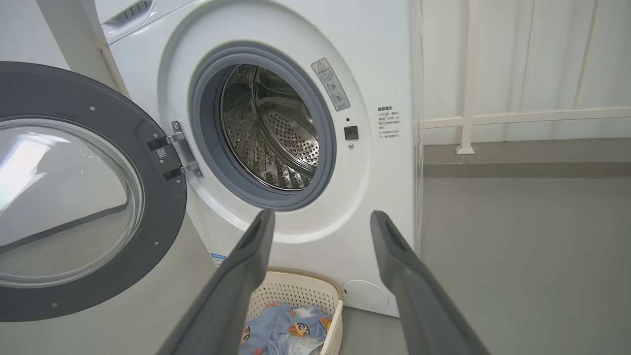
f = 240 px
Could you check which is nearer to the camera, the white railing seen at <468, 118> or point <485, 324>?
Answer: Point <485, 324>.
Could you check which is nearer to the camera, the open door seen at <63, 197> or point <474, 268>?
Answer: The open door seen at <63, 197>.
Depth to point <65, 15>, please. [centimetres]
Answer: 127.7 cm.
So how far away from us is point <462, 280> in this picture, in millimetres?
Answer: 616 mm.
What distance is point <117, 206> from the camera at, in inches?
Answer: 18.4 in.
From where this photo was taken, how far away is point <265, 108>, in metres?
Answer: 0.773 m.
